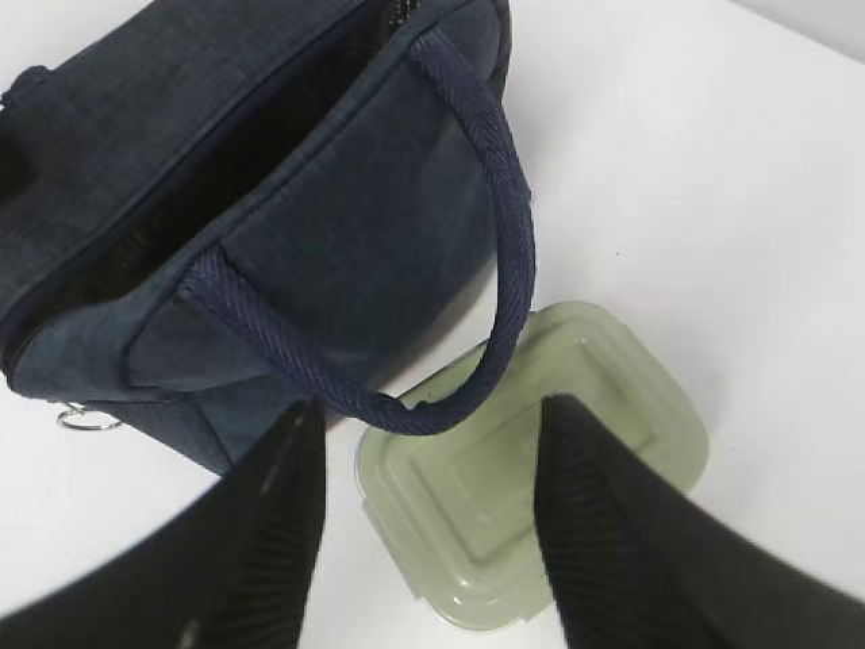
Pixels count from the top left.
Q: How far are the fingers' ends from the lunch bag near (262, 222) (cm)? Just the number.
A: 12.8
